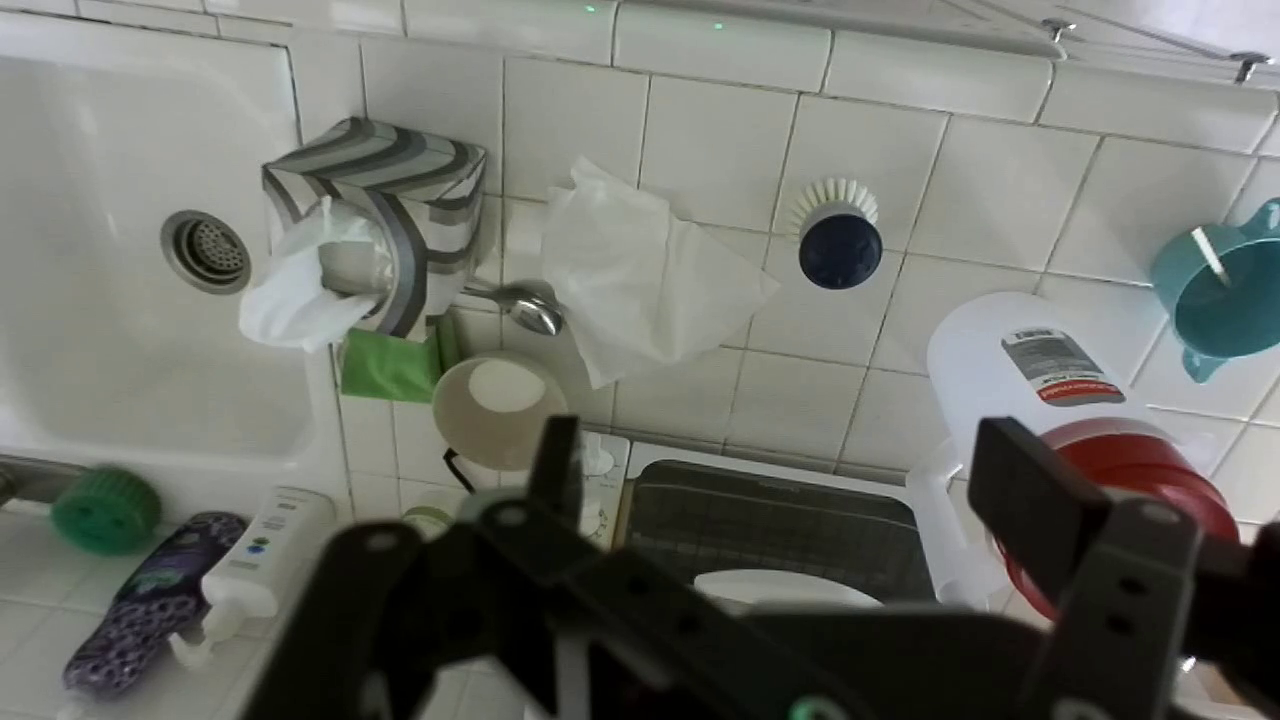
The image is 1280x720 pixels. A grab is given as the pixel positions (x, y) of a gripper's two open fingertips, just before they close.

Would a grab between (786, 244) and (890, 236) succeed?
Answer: Yes

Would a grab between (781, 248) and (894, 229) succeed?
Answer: Yes

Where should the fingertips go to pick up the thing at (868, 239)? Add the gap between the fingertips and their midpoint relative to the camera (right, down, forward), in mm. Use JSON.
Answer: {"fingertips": [[785, 258], [890, 223]], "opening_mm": 80, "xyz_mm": [147, -91, 555]}

